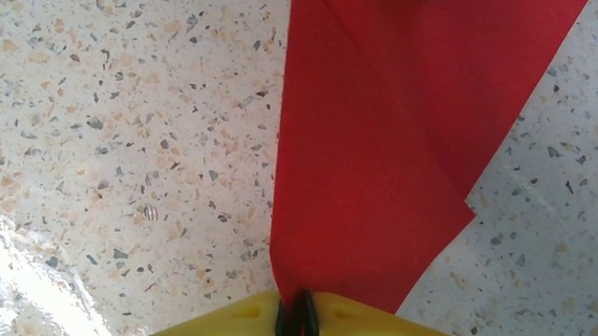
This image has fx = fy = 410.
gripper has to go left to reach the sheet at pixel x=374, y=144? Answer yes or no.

no

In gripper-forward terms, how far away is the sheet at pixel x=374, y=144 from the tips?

4.0 centimetres

